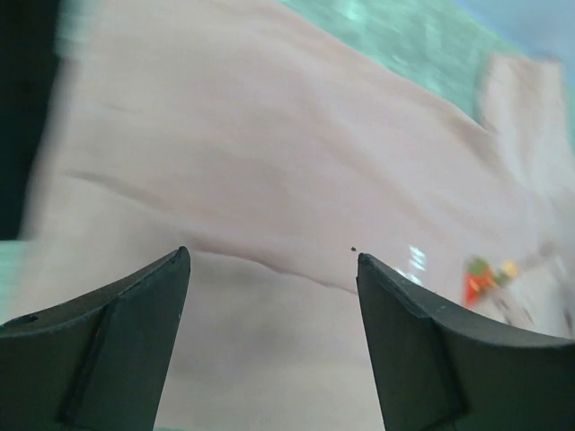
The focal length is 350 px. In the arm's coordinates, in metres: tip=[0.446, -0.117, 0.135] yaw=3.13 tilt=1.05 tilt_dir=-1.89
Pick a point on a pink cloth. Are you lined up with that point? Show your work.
Pink cloth: pixel (220, 129)
Spot straight below the gripper: (202, 255)
Gap right in the picture ≈ 0.009 m
Gap up in the picture ≈ 0.093 m
Picture right, in the arm's axes = (cos(yaw), sin(yaw)) = (cos(3.13), sin(3.13)) = (-1.000, 0.012)
Picture up, in the arm's axes = (-sin(yaw), cos(yaw)) = (-0.012, -1.000)
Move = gap right × picture right + gap up × picture up = 0.009 × (-1.000, 0.012) + 0.093 × (-0.012, -1.000) = (-0.010, -0.093) m
New position = tip + move = (0.446, -0.117) + (-0.010, -0.093) = (0.436, -0.210) m
Length of the move = √((-0.010)² + (-0.093)²) = 0.094 m
Lined up (within 0.02 m)? 0.094 ≥ 0.02, so no
